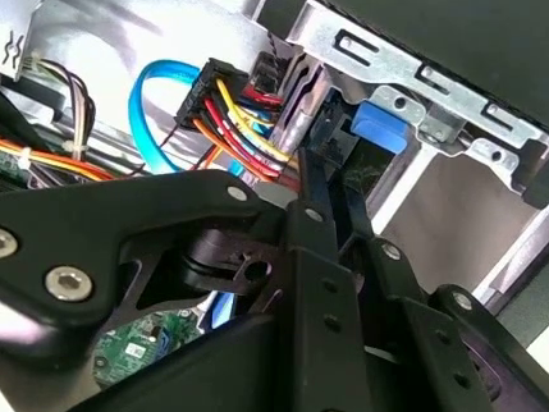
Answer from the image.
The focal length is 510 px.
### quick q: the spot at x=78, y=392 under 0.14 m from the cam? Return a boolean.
true

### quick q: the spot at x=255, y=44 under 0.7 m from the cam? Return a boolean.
true

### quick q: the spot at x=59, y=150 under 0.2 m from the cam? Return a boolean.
false

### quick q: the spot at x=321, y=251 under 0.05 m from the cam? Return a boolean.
false

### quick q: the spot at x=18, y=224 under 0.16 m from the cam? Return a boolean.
true

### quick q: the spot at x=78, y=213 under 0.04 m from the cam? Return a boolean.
false

